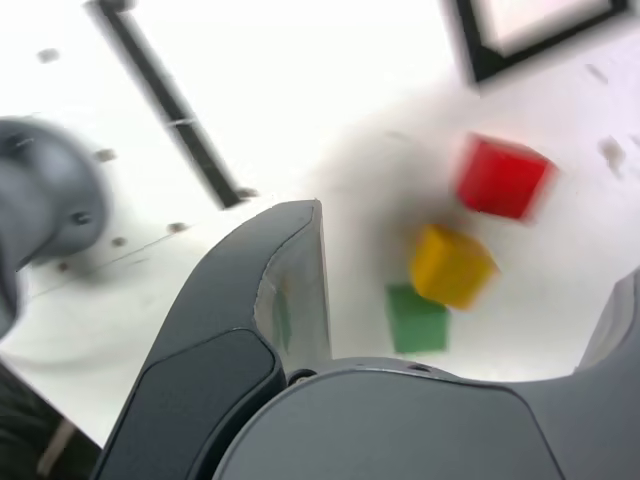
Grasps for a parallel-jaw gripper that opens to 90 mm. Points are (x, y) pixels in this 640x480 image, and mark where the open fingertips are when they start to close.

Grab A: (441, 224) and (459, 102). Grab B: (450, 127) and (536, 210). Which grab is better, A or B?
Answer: B

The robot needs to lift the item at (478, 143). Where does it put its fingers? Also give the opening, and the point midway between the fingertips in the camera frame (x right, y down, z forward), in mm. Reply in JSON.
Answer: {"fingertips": [[464, 223], [531, 117]], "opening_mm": 80, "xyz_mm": [121, -45, 261]}

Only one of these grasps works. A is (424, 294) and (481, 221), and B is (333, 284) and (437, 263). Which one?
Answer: A

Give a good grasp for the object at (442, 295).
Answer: [[419, 297], [477, 214]]

